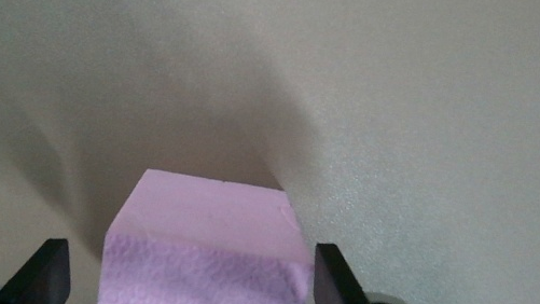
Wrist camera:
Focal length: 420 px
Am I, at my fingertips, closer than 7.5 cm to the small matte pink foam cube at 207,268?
yes
